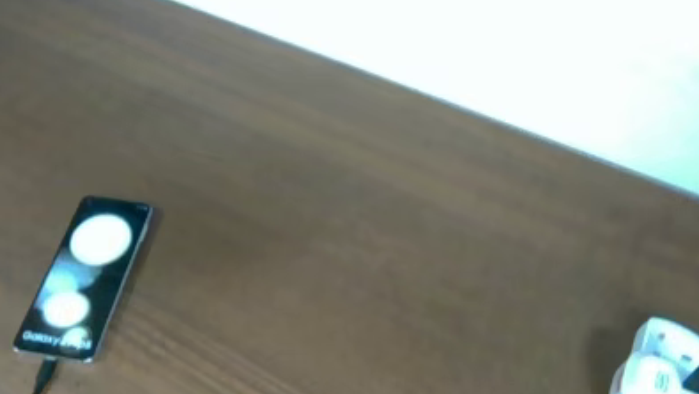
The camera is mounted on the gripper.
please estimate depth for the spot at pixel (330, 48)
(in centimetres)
71.8
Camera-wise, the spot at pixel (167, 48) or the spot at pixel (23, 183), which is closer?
spot at pixel (23, 183)
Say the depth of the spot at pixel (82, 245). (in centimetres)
52.6
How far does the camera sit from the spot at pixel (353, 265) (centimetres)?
54.0
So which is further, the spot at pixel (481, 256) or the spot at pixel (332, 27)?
spot at pixel (332, 27)
